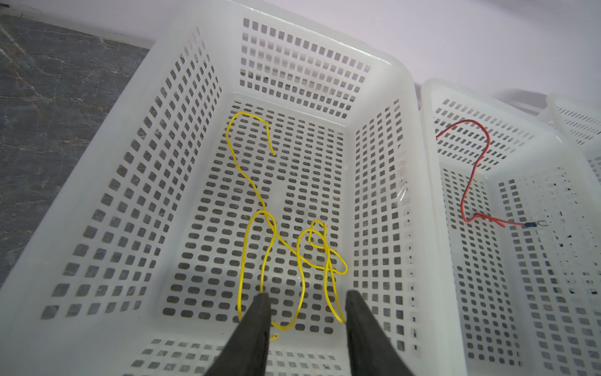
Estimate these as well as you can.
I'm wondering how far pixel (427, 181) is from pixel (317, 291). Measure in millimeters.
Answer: Approximately 157 mm
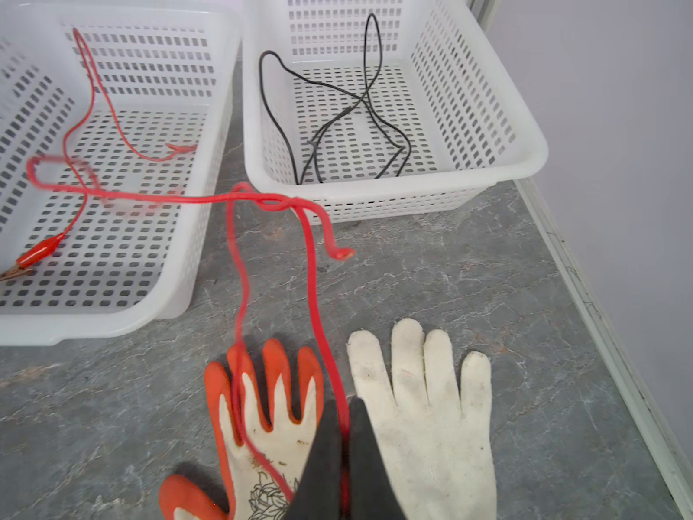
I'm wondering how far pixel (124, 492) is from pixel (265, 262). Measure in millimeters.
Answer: Approximately 201 mm
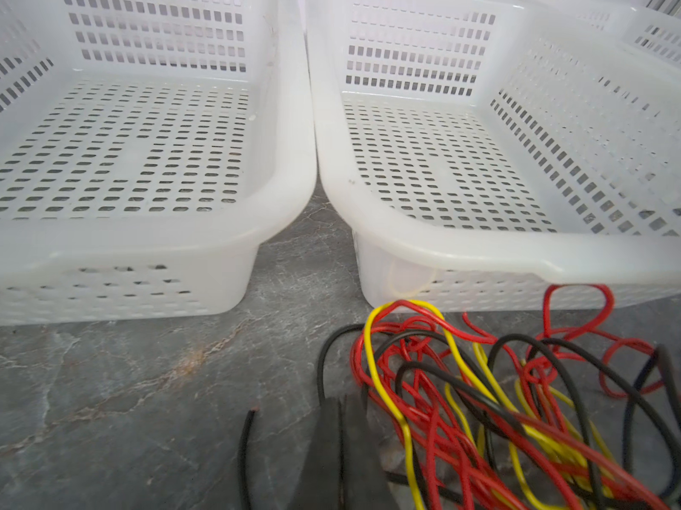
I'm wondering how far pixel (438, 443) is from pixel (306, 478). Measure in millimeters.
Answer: Approximately 85 mm
